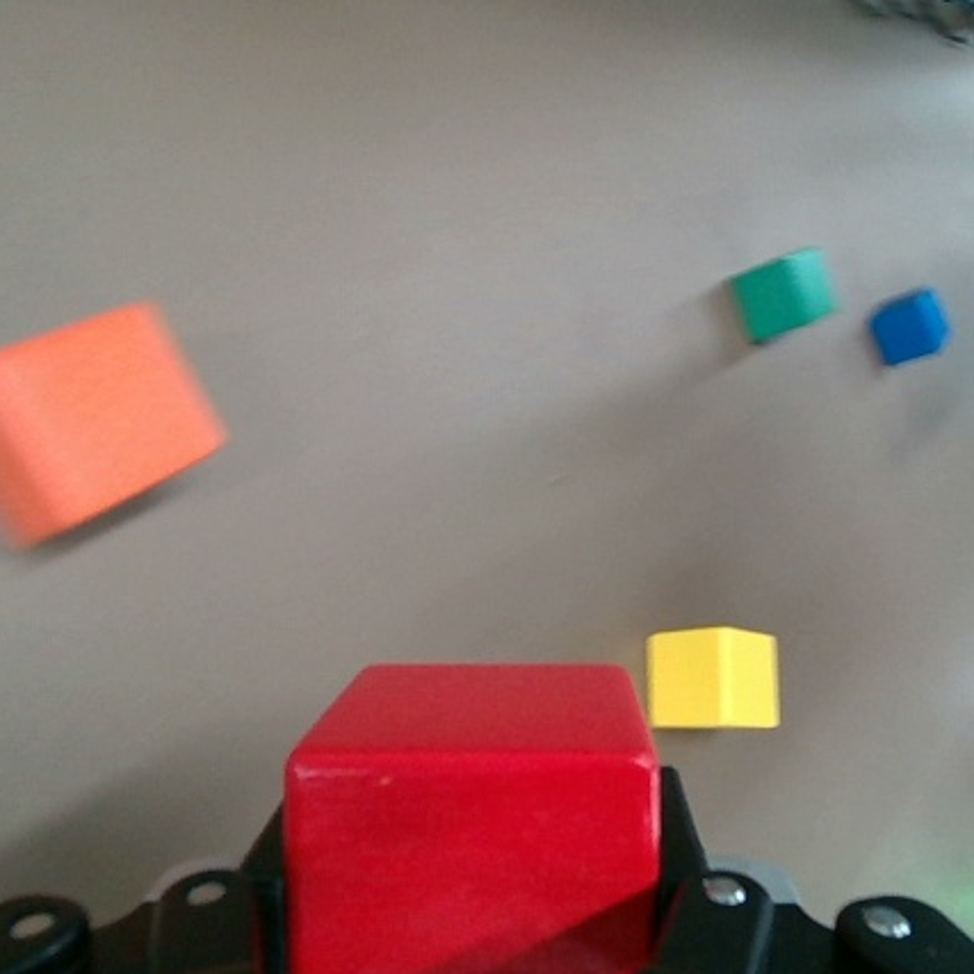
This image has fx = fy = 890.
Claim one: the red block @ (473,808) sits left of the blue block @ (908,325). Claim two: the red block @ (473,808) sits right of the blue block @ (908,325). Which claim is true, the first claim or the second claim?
the first claim
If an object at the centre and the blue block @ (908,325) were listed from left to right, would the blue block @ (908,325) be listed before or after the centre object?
after
